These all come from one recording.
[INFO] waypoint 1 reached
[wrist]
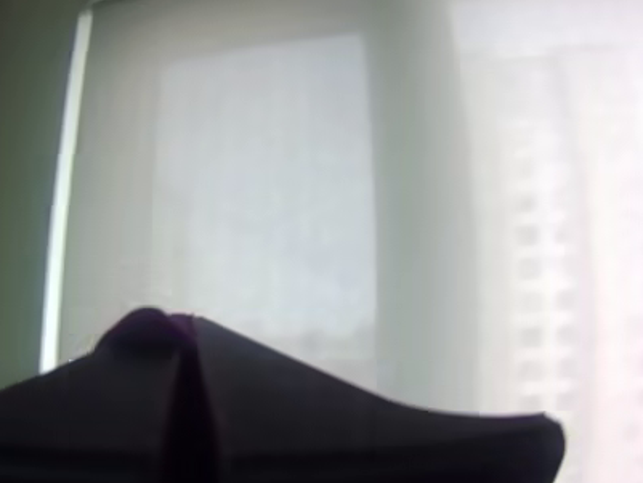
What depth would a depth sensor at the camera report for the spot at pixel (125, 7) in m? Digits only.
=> 0.874
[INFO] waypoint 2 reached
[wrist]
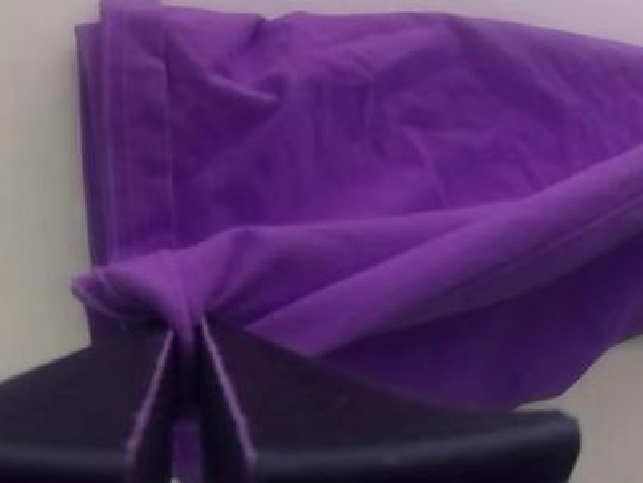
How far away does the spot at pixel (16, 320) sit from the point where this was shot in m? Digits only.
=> 0.165
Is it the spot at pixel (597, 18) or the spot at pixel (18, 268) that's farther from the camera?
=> spot at pixel (597, 18)
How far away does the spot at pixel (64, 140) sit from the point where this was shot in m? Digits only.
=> 0.175
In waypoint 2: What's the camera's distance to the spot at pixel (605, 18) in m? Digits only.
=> 0.327
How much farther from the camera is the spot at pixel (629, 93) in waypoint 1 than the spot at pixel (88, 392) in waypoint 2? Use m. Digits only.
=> 0.600
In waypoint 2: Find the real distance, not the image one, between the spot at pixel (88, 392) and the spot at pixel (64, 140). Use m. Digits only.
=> 0.141
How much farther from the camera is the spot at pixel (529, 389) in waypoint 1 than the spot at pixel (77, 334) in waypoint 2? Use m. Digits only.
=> 0.471
